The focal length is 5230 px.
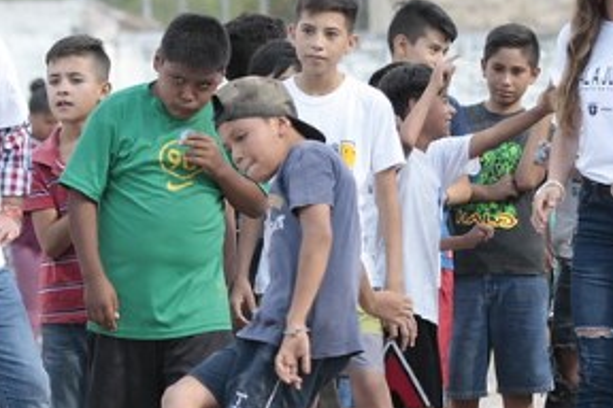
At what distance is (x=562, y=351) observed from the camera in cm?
2056

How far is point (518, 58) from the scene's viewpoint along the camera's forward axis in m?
19.8

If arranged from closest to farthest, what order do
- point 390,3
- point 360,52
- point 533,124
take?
point 533,124 < point 360,52 < point 390,3

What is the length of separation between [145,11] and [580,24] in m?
29.7

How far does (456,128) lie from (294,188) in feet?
16.7

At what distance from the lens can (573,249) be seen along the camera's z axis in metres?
17.1

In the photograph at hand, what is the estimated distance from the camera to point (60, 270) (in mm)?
17889

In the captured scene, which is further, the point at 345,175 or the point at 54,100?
the point at 54,100

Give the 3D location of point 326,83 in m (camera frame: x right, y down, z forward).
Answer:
(0.07, -0.41, 17.72)

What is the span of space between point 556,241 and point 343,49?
9.33 ft

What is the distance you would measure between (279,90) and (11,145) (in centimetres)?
201

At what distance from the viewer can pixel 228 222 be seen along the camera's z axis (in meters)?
17.7

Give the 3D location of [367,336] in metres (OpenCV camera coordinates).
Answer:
(0.20, 0.45, 17.54)

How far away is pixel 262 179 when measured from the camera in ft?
50.2

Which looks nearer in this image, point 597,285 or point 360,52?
point 597,285

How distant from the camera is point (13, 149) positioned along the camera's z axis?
55.8 ft

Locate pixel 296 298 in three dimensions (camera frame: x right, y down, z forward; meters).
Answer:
(-0.03, 0.27, 14.85)

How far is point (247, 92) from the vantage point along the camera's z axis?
15.1 metres

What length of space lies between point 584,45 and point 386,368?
1885 millimetres

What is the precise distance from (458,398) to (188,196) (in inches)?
142

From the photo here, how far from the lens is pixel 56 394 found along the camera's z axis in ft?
59.0

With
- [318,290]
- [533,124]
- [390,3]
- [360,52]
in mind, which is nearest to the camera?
[318,290]

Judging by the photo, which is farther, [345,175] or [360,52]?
[360,52]
